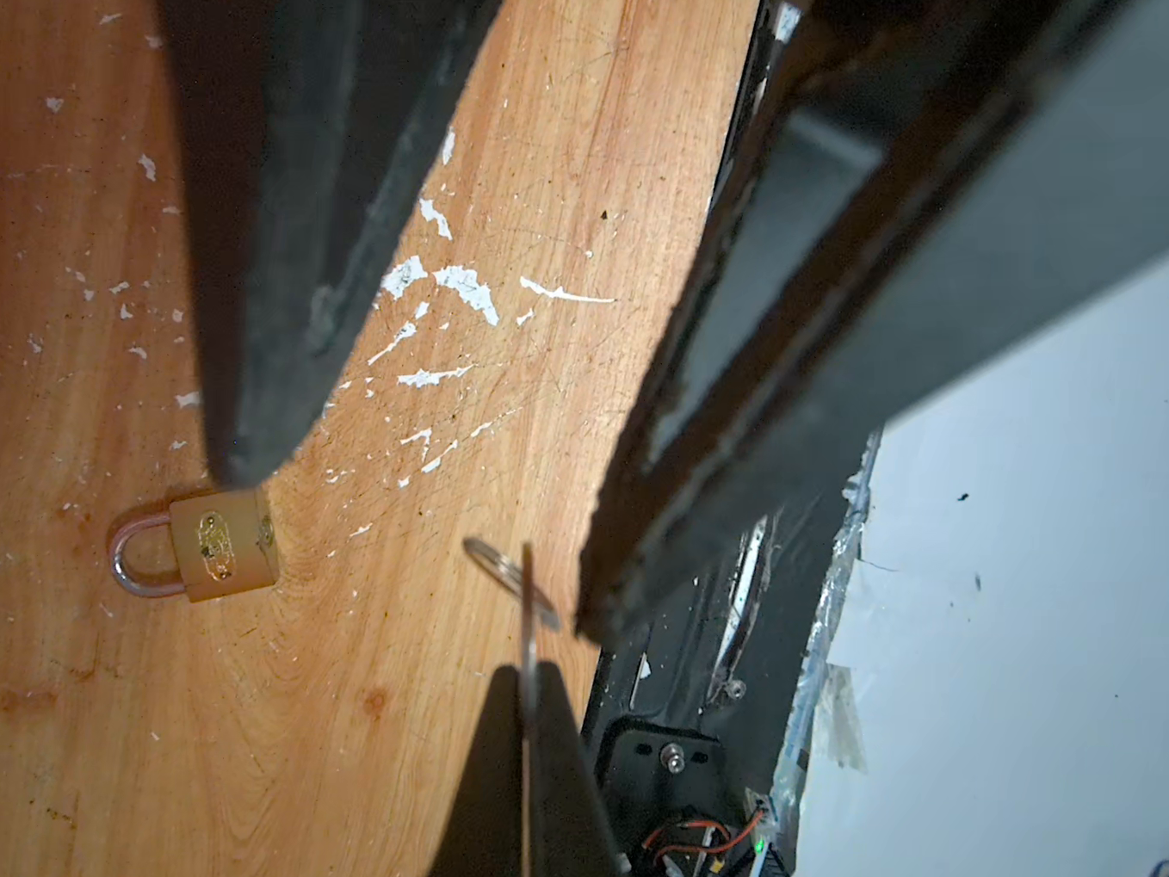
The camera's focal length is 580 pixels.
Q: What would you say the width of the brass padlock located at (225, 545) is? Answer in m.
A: 0.045 m.
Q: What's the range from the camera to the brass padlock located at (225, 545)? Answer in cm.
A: 27.4 cm.
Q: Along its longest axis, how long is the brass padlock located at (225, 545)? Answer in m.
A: 0.079 m.
